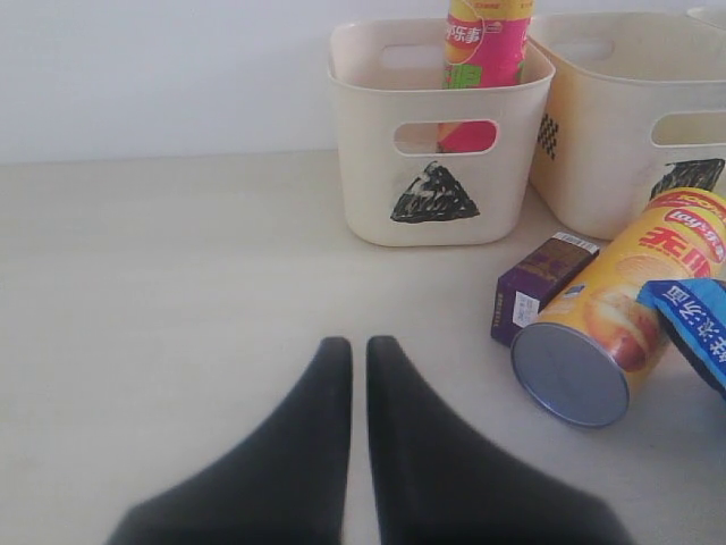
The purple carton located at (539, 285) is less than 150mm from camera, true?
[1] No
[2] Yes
[1]
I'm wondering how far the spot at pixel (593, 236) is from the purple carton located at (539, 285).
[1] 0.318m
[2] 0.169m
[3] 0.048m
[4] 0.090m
[2]
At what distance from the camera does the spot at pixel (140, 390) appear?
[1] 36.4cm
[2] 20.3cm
[1]
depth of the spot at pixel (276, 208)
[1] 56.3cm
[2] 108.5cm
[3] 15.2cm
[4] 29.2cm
[1]
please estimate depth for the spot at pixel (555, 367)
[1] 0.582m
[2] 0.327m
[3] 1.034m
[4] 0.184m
[2]
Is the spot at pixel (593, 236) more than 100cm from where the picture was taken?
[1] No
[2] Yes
[1]
